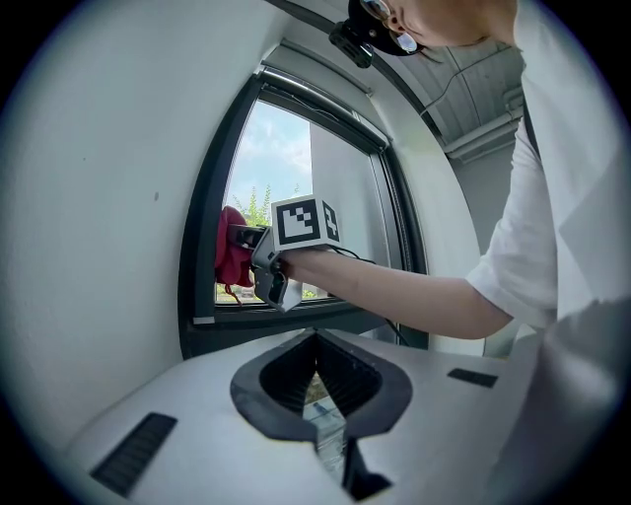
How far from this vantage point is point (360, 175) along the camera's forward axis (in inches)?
26.86

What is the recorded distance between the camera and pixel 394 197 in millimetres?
618

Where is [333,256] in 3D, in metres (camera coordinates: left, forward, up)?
(-0.026, 0.185, -0.003)

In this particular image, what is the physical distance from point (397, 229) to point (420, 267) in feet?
0.63

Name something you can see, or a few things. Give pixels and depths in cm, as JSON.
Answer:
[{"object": "cloth", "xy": [229, 255], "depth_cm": 22.9}]

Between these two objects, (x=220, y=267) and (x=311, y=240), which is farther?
(x=220, y=267)

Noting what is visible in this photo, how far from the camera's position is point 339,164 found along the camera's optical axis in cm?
60.8

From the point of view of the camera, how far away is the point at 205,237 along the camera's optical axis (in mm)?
205

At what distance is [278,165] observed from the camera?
0.43 meters

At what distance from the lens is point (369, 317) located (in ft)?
1.26

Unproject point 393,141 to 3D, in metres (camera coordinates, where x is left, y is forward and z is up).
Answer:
(-0.463, 0.667, 0.648)

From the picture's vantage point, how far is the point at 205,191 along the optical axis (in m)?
0.21

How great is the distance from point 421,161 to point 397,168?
12.3 cm

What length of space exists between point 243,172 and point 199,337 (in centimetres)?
40.4

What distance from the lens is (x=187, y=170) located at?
0.14m

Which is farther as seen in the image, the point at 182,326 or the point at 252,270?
the point at 252,270

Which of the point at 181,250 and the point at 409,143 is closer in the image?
the point at 181,250

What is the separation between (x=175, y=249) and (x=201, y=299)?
0.09m
